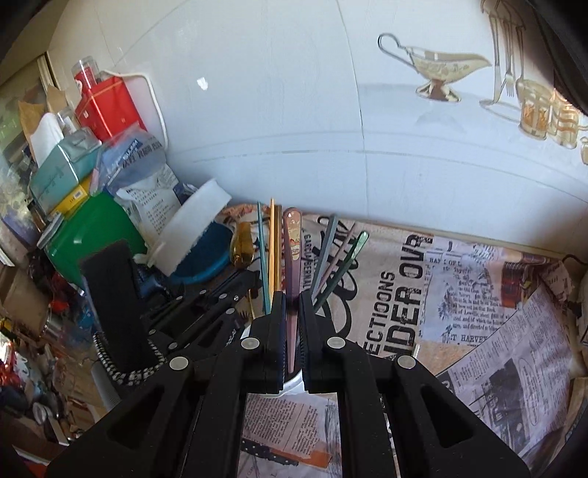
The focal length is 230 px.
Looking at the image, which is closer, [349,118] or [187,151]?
[349,118]

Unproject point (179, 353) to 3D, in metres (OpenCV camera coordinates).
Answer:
(-0.068, 0.070, 0.120)

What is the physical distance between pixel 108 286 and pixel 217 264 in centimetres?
28.9

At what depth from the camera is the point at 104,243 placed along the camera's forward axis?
12.57 inches

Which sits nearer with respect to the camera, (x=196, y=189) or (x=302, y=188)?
(x=196, y=189)

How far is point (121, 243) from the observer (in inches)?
3.46

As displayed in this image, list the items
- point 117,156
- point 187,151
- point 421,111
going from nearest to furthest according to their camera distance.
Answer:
point 421,111, point 117,156, point 187,151

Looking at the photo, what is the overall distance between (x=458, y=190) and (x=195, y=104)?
1.381 feet

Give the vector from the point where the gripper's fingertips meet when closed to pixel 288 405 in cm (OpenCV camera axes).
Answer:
(0.0, 17.6, 11.2)

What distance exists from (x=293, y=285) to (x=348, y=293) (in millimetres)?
240

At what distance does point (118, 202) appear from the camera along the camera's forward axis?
0.936 feet

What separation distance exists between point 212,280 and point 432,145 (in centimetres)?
40.3

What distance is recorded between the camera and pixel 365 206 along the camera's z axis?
13.44 inches

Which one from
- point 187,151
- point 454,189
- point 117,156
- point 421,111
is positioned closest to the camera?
point 421,111

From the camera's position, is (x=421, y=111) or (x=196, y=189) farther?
(x=196, y=189)

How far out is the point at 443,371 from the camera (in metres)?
0.210

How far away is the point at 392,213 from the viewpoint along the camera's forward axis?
1.075ft

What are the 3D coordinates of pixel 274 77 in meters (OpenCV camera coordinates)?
(-0.017, -0.211, 0.233)

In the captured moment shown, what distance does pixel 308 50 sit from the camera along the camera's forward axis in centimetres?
19.1

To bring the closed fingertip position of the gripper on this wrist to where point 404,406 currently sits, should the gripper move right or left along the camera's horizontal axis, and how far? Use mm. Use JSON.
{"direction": "right", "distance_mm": 33}

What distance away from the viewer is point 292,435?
0.692 ft

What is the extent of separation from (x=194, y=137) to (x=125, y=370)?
388mm

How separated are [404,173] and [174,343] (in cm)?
32.0

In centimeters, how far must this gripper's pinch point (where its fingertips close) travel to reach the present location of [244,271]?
9.5

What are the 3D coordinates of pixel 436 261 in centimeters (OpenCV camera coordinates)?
(24.9, 3.1, 32.1)

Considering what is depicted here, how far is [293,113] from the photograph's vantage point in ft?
0.879

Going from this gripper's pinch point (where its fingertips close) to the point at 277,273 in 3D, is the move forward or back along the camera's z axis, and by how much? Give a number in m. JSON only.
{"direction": "forward", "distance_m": 0.089}
